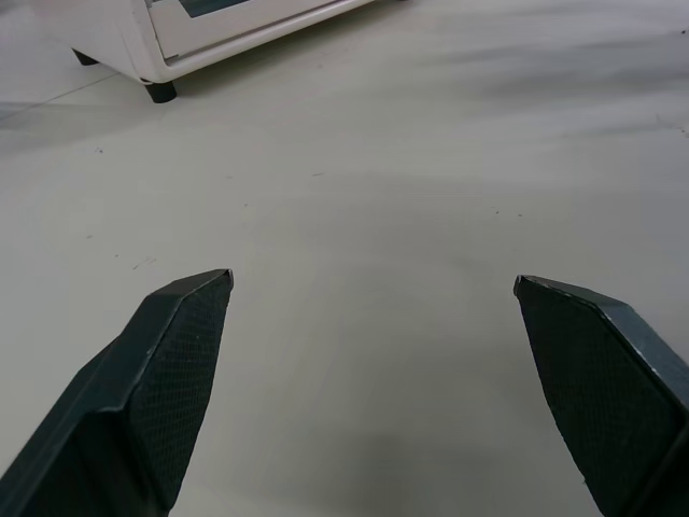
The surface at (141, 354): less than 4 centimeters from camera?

no

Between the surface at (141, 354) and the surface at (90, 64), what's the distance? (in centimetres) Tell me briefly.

Estimated: 43.0 centimeters.

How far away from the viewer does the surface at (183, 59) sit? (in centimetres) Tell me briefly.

About 29.0 centimeters.

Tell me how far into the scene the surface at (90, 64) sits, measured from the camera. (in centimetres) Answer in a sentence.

The depth is 38.7 centimeters.

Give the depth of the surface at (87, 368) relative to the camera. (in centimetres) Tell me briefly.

Roughly 6.2 centimeters.

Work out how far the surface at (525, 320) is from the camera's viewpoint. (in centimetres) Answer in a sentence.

I'd estimate 9.7 centimeters.

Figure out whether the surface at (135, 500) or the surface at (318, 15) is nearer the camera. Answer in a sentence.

It looks like the surface at (135, 500) is nearer.

